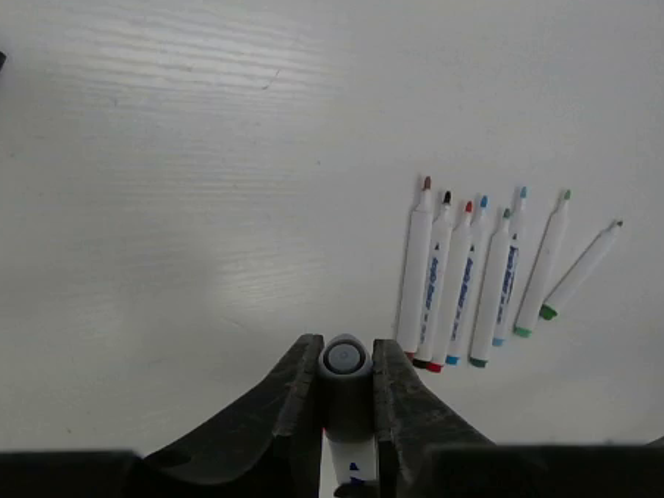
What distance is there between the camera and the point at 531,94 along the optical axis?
1.218 feet

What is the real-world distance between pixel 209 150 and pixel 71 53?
2.52 inches

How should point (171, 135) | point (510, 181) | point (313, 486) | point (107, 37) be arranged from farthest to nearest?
point (510, 181), point (171, 135), point (107, 37), point (313, 486)

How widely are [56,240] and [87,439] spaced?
0.298ft

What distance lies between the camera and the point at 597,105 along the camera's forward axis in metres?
0.413

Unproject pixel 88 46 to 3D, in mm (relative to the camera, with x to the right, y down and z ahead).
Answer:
(-92, -77, 229)

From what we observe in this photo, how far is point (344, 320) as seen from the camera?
1.064 ft

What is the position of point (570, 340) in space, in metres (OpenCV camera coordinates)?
(0.198, 0.075, 0.460)

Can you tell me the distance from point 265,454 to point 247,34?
225mm

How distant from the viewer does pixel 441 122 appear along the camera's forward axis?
334 millimetres

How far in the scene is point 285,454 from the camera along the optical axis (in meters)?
0.077

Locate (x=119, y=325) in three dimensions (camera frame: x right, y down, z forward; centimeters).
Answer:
(-9.2, 3.4, 25.5)

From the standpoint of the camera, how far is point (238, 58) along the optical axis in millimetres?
261

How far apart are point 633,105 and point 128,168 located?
38.3 cm

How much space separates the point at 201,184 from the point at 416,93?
0.432ft

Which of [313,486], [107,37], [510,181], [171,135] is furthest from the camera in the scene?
[510,181]

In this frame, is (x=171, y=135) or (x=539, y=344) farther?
(x=539, y=344)

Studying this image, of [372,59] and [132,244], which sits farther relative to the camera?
[372,59]

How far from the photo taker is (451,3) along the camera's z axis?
0.321 metres

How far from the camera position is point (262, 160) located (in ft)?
0.910

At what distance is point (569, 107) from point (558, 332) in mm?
174

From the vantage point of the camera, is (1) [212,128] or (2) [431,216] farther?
(2) [431,216]

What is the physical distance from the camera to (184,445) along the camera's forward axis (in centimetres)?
7.9
